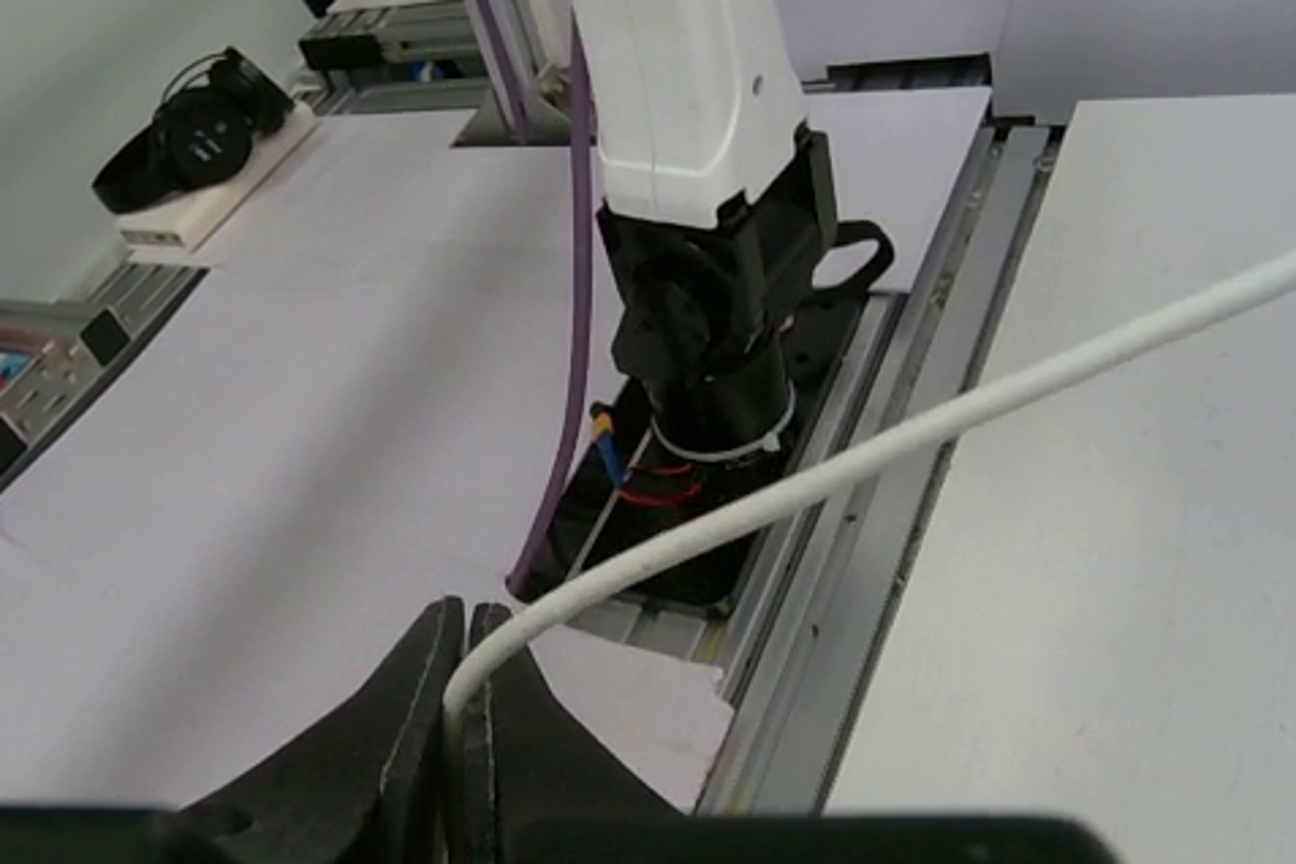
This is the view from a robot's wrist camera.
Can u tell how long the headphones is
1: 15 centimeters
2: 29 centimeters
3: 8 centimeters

1

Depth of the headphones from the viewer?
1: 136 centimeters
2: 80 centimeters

2

